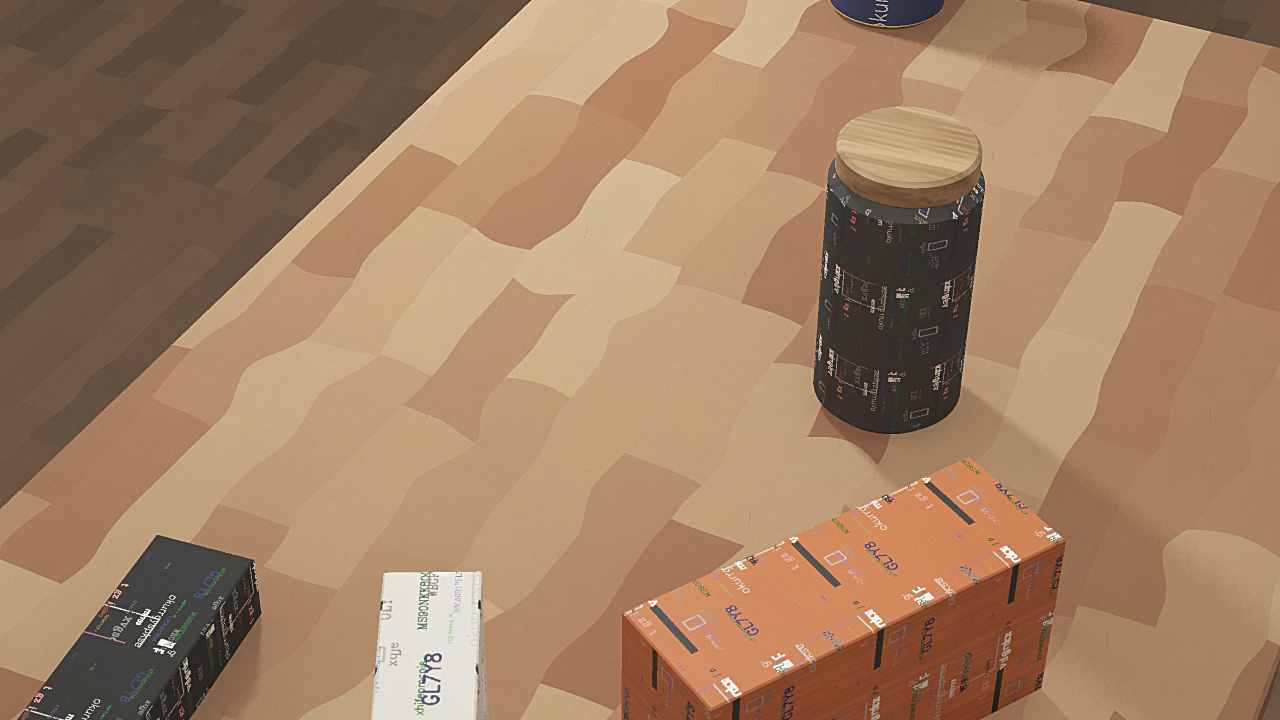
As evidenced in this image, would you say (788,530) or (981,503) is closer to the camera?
(981,503)

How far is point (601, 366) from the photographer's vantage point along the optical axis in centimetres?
120.9

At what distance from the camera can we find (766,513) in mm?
1122

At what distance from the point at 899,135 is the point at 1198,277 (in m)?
0.256

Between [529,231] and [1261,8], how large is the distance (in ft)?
7.388

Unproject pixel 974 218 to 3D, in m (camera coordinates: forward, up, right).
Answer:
(1.099, 0.066, 0.157)

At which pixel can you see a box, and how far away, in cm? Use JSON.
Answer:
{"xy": [860, 616], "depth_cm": 94.1}

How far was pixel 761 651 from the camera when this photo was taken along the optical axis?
0.925 meters

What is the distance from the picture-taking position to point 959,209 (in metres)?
1.088

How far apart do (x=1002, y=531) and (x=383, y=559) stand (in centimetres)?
29.5

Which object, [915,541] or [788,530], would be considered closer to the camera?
[915,541]

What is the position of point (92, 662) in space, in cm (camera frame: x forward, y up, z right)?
(99.3, -12.8, -23.2)

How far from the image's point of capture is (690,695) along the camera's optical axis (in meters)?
0.912

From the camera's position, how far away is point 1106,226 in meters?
1.311

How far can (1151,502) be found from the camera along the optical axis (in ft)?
3.709

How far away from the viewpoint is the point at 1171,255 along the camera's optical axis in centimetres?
129.0

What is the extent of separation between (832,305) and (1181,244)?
0.266 meters
